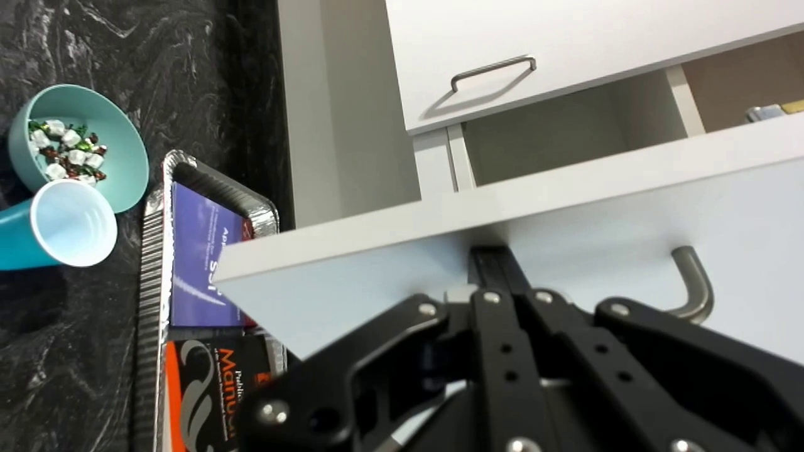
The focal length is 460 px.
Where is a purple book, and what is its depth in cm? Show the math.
Location: (210, 228)
Edges: (210, 326), (213, 201)
Span in the image = sqrt((213 - 210)**2 + (326 - 201)**2) = 125 px
Actual span ~ 22.4 cm
Depth = focal length * actual span / span in the image = 460 * 22.4 / 125 = 82.4 cm
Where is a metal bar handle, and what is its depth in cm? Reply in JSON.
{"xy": [523, 58], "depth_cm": 57.0}
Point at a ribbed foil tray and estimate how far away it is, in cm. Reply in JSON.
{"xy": [185, 171], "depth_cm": 80.0}
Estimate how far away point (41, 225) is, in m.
0.530
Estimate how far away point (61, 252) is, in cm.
52.1
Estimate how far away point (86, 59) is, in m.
0.722
